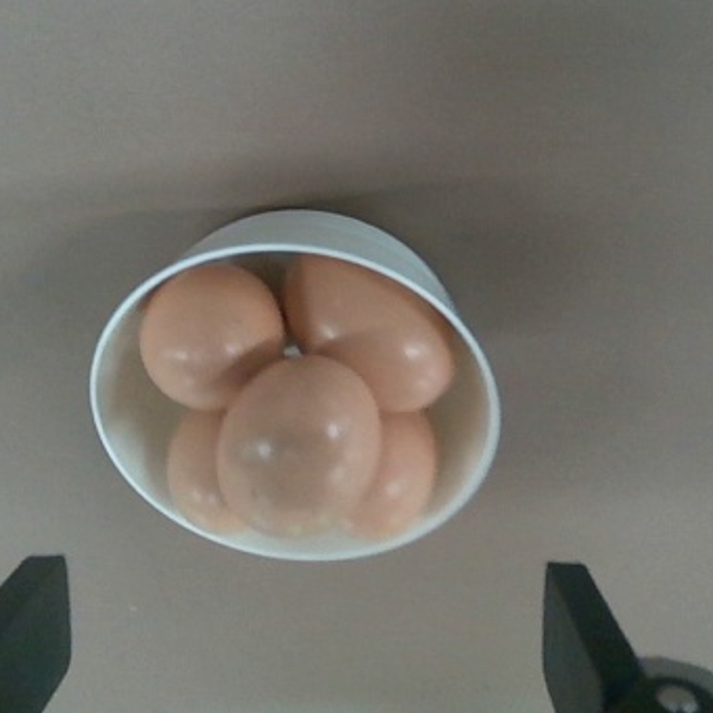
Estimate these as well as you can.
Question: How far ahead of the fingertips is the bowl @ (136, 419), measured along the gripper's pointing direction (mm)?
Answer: 94

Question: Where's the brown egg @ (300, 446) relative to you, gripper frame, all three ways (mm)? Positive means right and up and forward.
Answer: [-6, +14, +45]

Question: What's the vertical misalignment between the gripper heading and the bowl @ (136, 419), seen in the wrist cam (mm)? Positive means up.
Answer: +7

